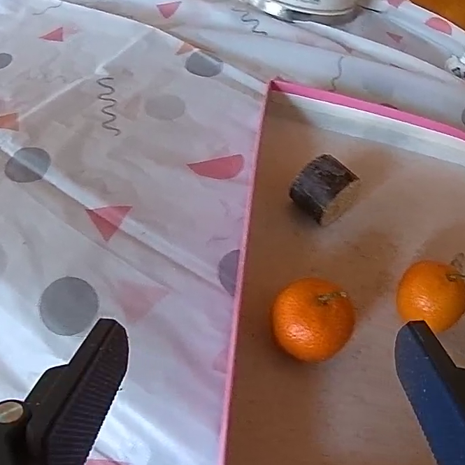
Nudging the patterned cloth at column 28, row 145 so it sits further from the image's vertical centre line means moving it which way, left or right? Left
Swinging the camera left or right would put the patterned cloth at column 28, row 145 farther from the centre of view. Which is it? Right
